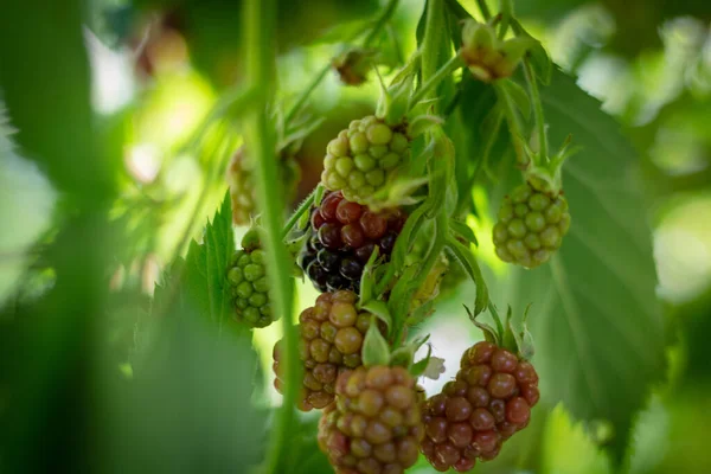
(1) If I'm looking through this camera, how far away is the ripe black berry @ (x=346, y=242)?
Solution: 21.8 cm
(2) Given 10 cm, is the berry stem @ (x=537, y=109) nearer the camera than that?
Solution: no
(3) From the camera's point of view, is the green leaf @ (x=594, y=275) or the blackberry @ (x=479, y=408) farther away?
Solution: the green leaf
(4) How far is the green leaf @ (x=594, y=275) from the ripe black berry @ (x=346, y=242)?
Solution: 8.7 cm
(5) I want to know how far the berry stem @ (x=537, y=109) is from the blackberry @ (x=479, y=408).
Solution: 6.0 cm
